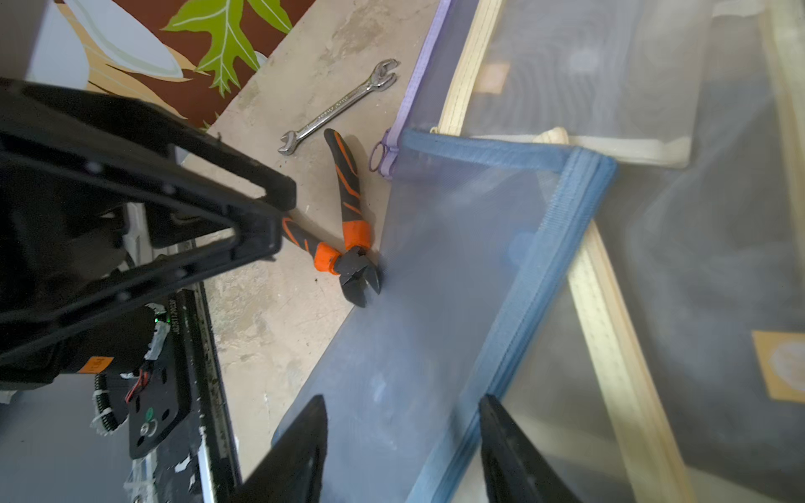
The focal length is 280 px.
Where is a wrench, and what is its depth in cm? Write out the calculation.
Position in the image: (381, 79)
Endpoints: (280, 152), (398, 64)
Apparent span = sqrt((398 - 280)**2 + (152 - 64)**2) = 147 px
Real span ~ 14.8 cm
Distance = focal length * real span / apparent span = 280 * 14.8 / 147 = 28.2 cm
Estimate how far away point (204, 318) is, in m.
0.286
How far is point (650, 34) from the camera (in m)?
0.148
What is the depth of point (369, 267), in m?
0.199
